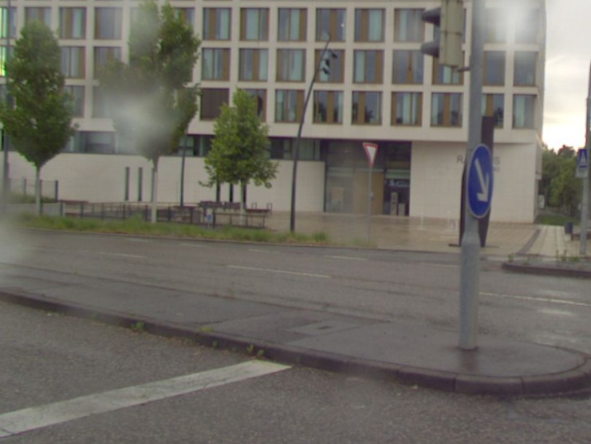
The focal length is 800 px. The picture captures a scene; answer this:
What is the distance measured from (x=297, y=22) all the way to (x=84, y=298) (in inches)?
2277

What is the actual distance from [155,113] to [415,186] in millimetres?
38843

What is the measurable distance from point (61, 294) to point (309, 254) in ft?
29.0

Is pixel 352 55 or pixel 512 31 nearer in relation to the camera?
pixel 512 31

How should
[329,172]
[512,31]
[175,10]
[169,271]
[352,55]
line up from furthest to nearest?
1. [329,172]
2. [352,55]
3. [512,31]
4. [175,10]
5. [169,271]

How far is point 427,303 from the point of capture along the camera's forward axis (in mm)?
10109

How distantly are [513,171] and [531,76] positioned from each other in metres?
7.35

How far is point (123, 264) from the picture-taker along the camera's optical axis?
633 inches

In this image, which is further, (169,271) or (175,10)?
(175,10)

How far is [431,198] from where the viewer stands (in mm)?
64234

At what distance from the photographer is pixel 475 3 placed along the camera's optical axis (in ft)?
20.5

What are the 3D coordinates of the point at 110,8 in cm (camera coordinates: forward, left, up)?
(7051, 1539, 1765)

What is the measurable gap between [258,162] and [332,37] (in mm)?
23909

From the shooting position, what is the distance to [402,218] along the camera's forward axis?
6540 cm

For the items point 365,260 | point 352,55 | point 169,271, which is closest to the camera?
point 169,271

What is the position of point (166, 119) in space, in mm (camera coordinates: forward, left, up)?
(29149, 4416, 3532)

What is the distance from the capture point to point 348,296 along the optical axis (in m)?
10.8

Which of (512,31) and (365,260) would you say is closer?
(365,260)

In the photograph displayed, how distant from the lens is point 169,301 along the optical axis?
960 centimetres

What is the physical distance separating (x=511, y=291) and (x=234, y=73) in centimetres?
5817

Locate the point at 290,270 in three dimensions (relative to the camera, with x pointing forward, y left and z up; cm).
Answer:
(1449, 4, -83)

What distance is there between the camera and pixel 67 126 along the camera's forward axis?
34557 millimetres

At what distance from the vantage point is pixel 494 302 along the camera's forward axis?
10.0 meters
